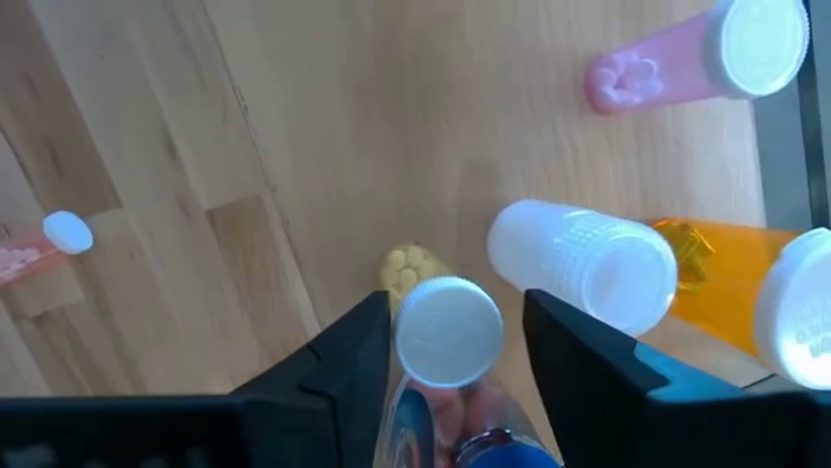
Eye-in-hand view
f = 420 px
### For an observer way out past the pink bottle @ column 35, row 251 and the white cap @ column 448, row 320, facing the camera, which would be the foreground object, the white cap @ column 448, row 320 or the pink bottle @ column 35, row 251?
the pink bottle

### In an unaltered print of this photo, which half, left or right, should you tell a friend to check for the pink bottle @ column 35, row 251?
left

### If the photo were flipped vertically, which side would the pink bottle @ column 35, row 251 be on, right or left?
left

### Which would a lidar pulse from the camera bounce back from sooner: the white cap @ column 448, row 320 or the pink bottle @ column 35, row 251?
the white cap

